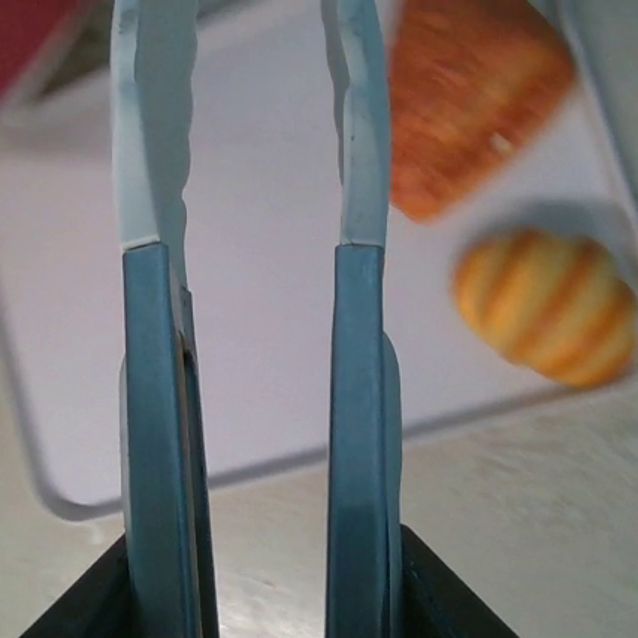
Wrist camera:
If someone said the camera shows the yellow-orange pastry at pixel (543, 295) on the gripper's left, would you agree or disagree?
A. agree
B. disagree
B
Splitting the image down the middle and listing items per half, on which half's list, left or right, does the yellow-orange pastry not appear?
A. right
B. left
B
